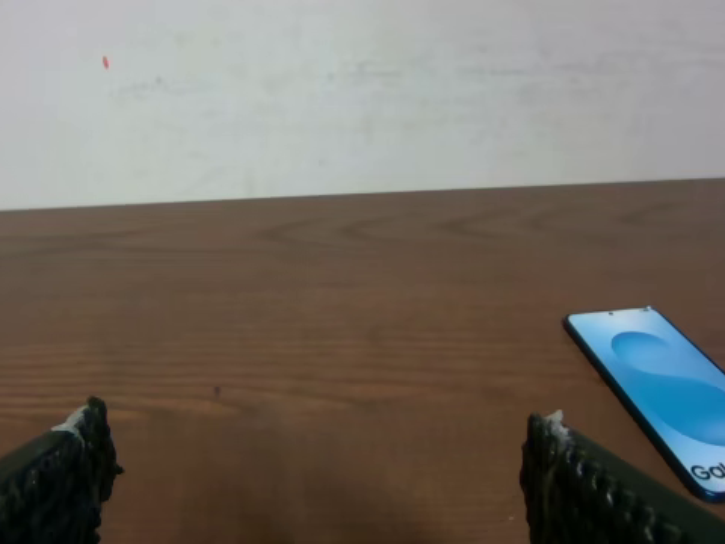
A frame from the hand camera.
Q1. How far off is the surface at [494, 176] from whoever took this picture?
[A] 0.629 metres
[B] 1.347 metres
A1. [A] 0.629 metres

Q2. If you measured straight from the surface at [17, 56] to the surface at [600, 346] with a ruler, what would you get?
[A] 1.052 metres
[B] 0.624 metres
[C] 0.370 metres
A2. [B] 0.624 metres

Q3. i need the depth for the surface at [600, 346]
[A] 0.365 metres
[B] 0.633 metres
A3. [A] 0.365 metres

Q4. From the camera, how far is the surface at [67, 278]?
[A] 0.445 metres
[B] 0.787 metres
A4. [A] 0.445 metres

Q5. Which is nearest the camera out of the surface at [432, 396] and the surface at [200, 280]?
[A] the surface at [200, 280]
[B] the surface at [432, 396]
A5. [B] the surface at [432, 396]

Q6. Find the distance between the surface at [12, 364] and the camera.
[A] 0.343 metres
[B] 0.555 metres
A6. [A] 0.343 metres

